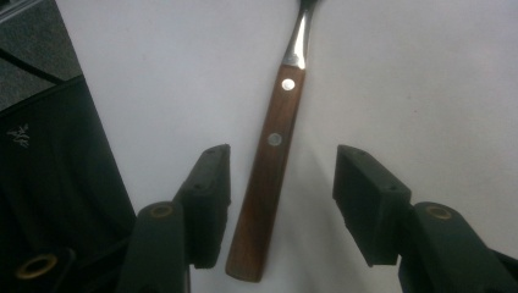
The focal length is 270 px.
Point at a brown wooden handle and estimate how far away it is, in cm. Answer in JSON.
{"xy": [254, 228], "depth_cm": 11.4}
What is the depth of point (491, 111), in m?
0.123
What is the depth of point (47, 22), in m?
0.909
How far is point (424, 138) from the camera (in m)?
0.123
